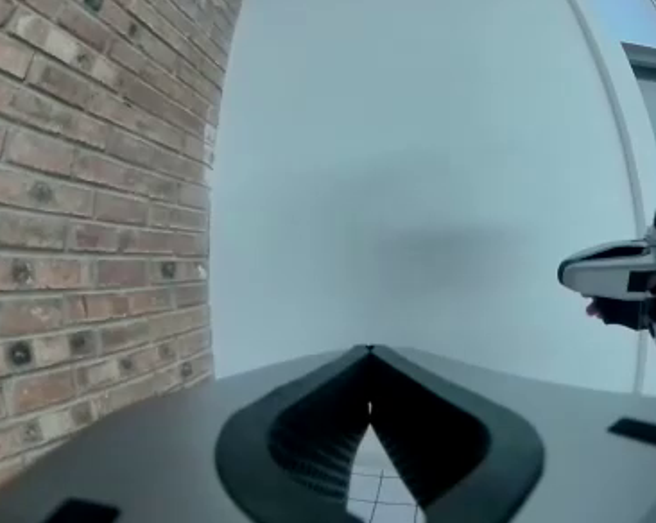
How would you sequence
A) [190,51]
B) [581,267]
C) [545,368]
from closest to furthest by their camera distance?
[581,267], [545,368], [190,51]

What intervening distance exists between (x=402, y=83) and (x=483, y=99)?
0.195 m

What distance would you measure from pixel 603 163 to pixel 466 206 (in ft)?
1.165

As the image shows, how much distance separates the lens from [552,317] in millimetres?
457

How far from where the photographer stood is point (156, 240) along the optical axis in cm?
54.7

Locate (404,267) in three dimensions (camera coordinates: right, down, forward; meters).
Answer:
(0.157, 0.015, 0.552)

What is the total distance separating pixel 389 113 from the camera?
0.546 m

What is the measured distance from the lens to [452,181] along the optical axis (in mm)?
512

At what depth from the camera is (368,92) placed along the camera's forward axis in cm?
55.9

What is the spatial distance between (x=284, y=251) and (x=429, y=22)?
27.56 inches

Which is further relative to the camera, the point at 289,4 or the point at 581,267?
the point at 289,4

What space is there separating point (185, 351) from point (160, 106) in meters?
0.563

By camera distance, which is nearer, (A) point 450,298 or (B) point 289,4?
(A) point 450,298

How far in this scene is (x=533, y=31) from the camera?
41.6 cm

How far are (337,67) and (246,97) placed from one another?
27.0 cm

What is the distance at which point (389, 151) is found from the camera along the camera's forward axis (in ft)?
1.805

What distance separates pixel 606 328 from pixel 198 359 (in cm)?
95.5

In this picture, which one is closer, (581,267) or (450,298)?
(581,267)

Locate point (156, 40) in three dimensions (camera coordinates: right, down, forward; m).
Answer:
(-0.406, -0.470, 0.442)

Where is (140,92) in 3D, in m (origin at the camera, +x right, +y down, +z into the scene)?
(-0.402, -0.330, 0.446)

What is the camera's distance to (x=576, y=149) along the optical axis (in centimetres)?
41.8

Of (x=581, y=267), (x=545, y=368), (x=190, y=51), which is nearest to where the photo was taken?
(x=581, y=267)

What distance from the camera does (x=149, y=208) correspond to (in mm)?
520
